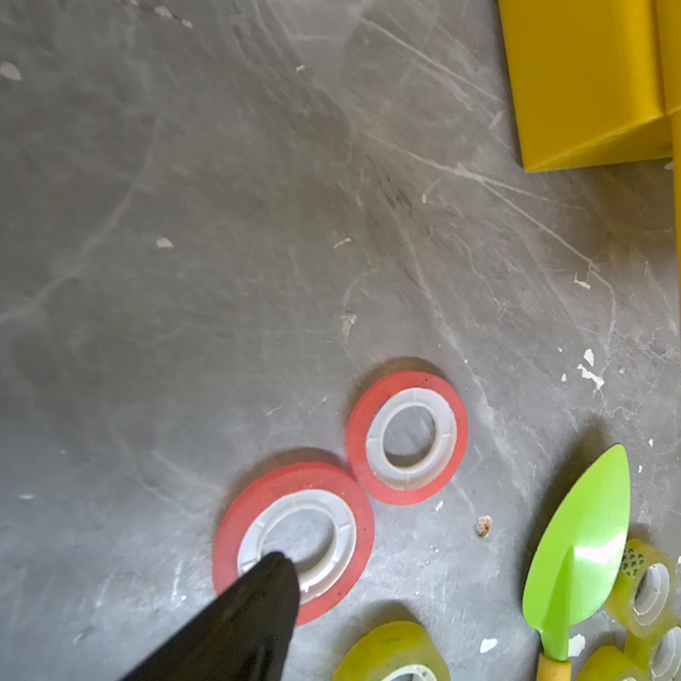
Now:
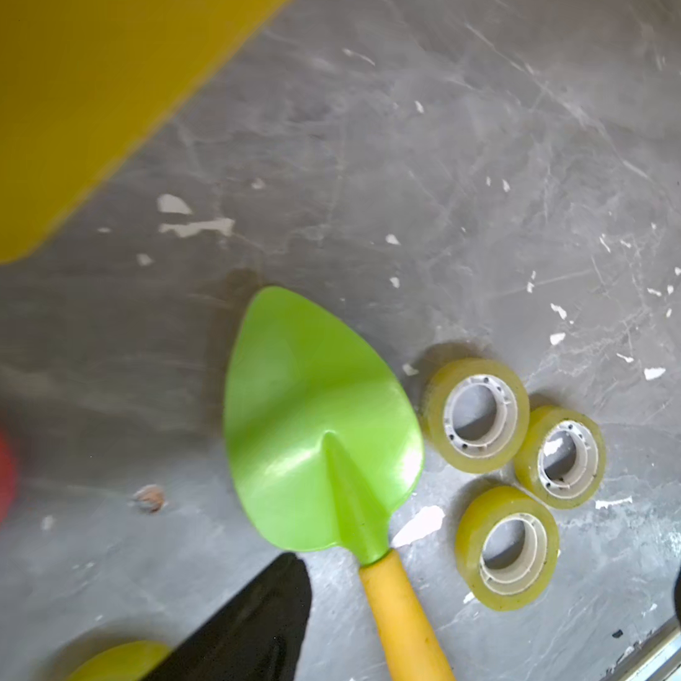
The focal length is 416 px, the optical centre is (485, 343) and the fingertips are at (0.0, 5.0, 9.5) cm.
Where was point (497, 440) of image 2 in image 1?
[648, 613]
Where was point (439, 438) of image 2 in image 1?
[622, 594]
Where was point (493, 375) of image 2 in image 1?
[663, 565]
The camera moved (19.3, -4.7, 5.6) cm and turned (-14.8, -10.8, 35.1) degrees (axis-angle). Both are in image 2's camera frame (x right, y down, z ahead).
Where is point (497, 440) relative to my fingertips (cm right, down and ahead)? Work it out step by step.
In image 1: (648, 613)
Lens distortion: small
With the camera's turn undone = (648, 613) rotated by (14.8, 10.8, -35.1) degrees = (825, 345)
Parallax in x = 825 - 497 = 328 px
Pixels from centre = 825 - 485 = 340 px
Depth = (focal length * move right - pixels from centre * move ahead) / parallax = (416 * 19.3 - 340 * 5.6) / 328 = (8028.8 - 1904) / 328 = 6124.8 / 328 = 18.7 cm
Right of the camera ~ 0.5 cm
Down from the camera ~ 4.1 cm
Offset = (right, down, depth) - fingertips = (0.5, 4.1, 18.7) - (0.0, 5.0, 9.5) = (0.5, -0.9, 9.2) cm
Between the fingers? no
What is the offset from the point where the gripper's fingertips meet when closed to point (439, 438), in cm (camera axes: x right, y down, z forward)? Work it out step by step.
In image 1: (622, 594)
Lens distortion: small
With the camera's turn undone = (622, 594) rotated by (14.8, 10.8, -35.1) degrees = (790, 344)
Parallax in x = 790 - 439 = 351 px
Pixels from centre = 790 - 485 = 305 px
Depth = (focal length * move right - pixels from centre * move ahead) / parallax = (416 * 19.3 - 305 * 5.6) / 351 = (8028.8 - 1708) / 351 = 6320.8 / 351 = 18.0 cm
Right of the camera ~ -2.0 cm
Down from the camera ~ 3.9 cm
Offset = (right, down, depth) - fingertips = (-2.0, 3.9, 18.0) - (0.0, 5.0, 9.5) = (-2.0, -1.1, 8.5) cm
Between the fingers? no
